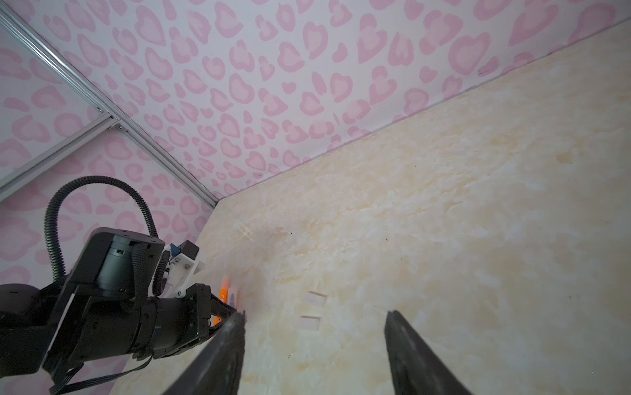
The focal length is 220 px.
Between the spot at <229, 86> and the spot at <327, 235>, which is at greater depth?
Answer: the spot at <229, 86>
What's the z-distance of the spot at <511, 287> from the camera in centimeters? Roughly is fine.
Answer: Its depth is about 23 centimeters.
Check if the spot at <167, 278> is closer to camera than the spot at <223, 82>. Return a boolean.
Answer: True
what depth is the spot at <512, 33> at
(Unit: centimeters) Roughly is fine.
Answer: The spot at <512, 33> sits about 43 centimeters away.
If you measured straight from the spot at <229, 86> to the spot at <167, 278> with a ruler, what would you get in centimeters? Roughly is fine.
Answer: I get 47 centimeters.
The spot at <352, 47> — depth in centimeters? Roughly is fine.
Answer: It's roughly 49 centimeters from the lens.
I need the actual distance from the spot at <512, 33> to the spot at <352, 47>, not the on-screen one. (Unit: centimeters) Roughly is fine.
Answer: approx 31 centimeters
